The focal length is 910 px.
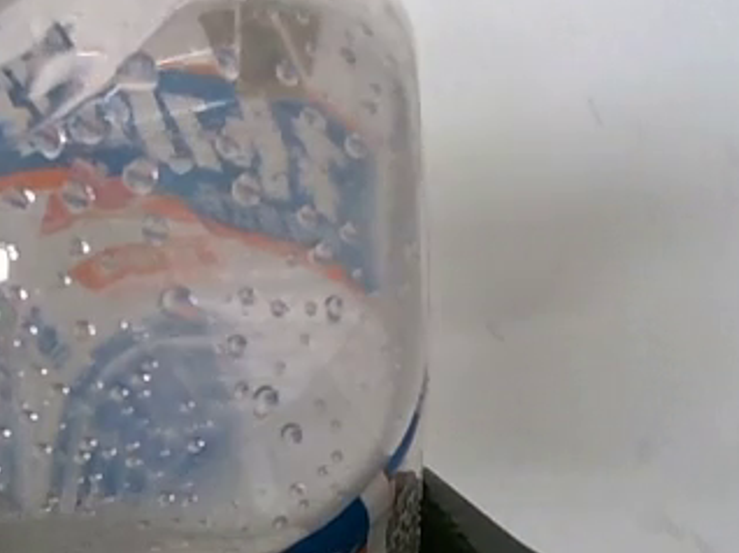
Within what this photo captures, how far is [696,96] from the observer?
1.174ft

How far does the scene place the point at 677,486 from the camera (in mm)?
403

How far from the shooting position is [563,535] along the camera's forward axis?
1.359ft

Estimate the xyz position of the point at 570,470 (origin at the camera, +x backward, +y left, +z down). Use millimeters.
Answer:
(-405, -87, 86)

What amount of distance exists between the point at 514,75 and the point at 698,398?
0.500 ft

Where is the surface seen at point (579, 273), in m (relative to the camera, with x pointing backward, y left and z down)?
(-0.379, -0.083, 0.000)

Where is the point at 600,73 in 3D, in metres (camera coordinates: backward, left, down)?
(-0.358, -0.084, -0.073)

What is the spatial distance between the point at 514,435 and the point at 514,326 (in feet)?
0.166

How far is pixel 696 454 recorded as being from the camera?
0.398 m

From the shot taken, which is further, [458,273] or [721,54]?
[458,273]

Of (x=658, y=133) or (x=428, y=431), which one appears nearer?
(x=658, y=133)

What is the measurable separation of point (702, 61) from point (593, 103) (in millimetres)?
39

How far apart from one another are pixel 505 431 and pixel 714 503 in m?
0.095

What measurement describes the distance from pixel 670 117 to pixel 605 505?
166mm

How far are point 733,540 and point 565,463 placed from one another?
0.081m

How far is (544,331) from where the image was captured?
388 millimetres

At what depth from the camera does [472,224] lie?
37.7 centimetres

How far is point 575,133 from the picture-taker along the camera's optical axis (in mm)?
364

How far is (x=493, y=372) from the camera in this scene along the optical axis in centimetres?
39.5

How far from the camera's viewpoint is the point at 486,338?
0.391 meters
